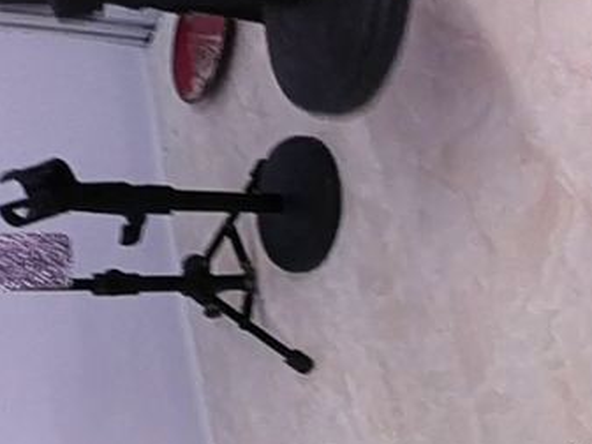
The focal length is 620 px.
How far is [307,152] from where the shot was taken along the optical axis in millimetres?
495

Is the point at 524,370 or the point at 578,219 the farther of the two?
the point at 524,370

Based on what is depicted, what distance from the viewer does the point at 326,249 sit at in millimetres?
480

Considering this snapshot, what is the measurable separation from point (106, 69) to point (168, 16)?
0.147 metres

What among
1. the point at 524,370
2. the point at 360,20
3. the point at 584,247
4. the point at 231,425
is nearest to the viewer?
the point at 360,20

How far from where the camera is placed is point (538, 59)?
0.313 m

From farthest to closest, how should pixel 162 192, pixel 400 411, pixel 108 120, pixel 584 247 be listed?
pixel 108 120 > pixel 162 192 > pixel 400 411 > pixel 584 247

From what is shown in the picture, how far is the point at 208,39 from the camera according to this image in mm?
683

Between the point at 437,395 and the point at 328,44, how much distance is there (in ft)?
0.788

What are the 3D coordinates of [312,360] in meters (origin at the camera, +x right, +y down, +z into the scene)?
(0.014, 0.113, 0.503)

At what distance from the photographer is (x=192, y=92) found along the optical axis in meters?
0.709

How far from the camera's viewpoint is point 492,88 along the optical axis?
1.125 ft

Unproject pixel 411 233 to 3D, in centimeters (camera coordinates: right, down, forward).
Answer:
(7.5, 0.8, 40.4)

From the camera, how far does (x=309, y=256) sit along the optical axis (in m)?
0.490

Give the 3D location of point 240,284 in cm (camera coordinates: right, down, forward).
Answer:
(-5.0, 5.7, 56.4)

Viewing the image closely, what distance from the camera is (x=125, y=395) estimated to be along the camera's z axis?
68.3 centimetres

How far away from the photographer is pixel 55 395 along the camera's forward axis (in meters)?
0.644

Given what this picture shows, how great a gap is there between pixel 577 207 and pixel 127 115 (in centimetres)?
72.1

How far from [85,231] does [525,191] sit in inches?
23.13

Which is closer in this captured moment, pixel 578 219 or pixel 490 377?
pixel 578 219

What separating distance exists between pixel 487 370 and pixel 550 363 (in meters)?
0.046

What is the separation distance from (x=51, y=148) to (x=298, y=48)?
2.075 ft

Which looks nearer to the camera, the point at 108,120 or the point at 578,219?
the point at 578,219
